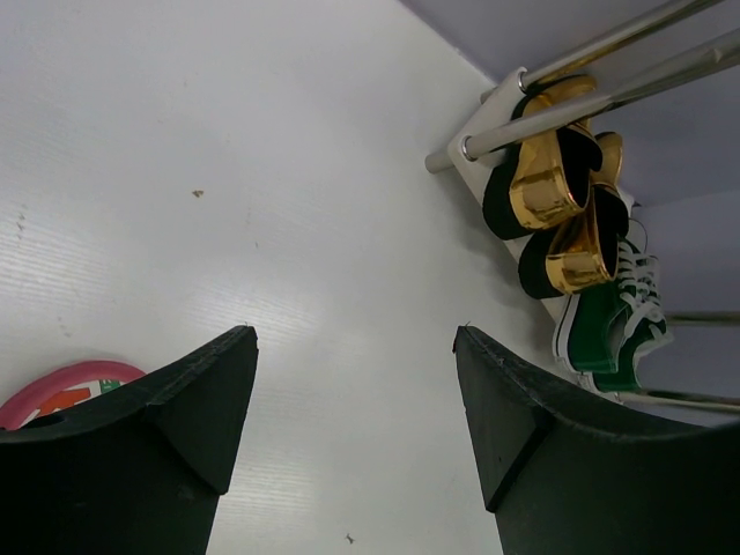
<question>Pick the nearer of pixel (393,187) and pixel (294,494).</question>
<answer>Pixel (294,494)</answer>
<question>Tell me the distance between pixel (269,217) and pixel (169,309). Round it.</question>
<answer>0.13 meters</answer>
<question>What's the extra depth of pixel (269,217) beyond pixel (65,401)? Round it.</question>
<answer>0.13 meters</answer>
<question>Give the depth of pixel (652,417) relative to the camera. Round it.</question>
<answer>0.07 meters</answer>
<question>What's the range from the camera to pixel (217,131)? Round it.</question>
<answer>0.42 meters</answer>
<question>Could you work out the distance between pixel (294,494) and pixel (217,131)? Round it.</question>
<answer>0.36 meters</answer>
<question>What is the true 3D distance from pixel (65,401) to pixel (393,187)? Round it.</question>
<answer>0.39 meters</answer>
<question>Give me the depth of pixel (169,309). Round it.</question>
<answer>0.39 meters</answer>
